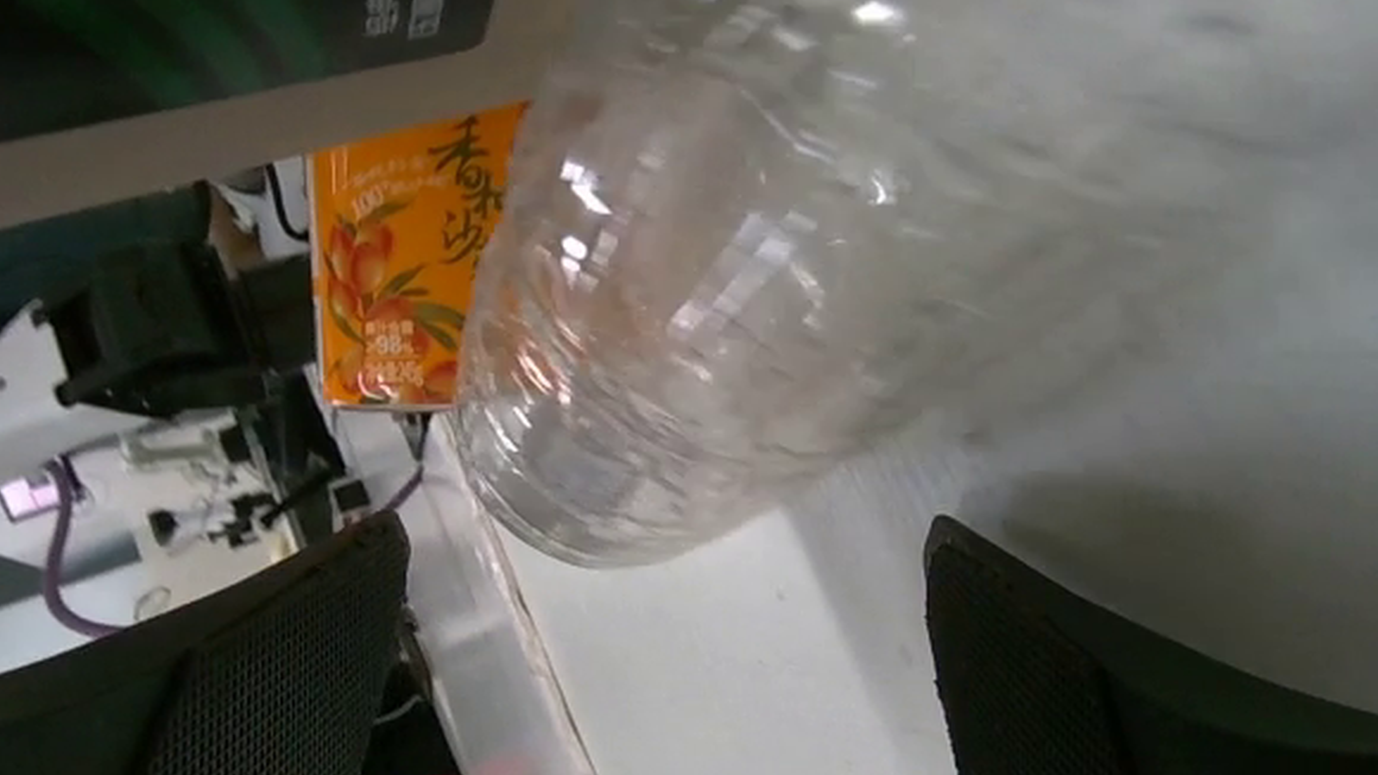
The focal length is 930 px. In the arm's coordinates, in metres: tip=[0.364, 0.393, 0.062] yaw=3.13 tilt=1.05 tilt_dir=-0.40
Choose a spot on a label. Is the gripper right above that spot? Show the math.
Label: at (129, 8)
Spot straight below the gripper: (856, 460)
Offset right in the image ≈ -0.001 m
Offset up in the image ≈ 0.081 m
Image right, in the arm's axes = (cos(yaw), sin(yaw)) = (cos(3.13), sin(3.13)) = (-1.000, 0.012)
Image up, in the arm's axes = (-sin(yaw), cos(yaw)) = (-0.012, -1.000)
Move = offset right × image right + offset up × image up = -0.001 × (-1.000, 0.012) + 0.081 × (-0.012, -1.000) = (0.000, -0.081) m
New position = tip + move = (0.364, 0.393) + (0.000, -0.081) = (0.364, 0.312) m
Distance to move = √(0.000² + (-0.081)²) = 0.081 m
Lined up (within 0.02 m)? 0.081 ≥ 0.02, so no
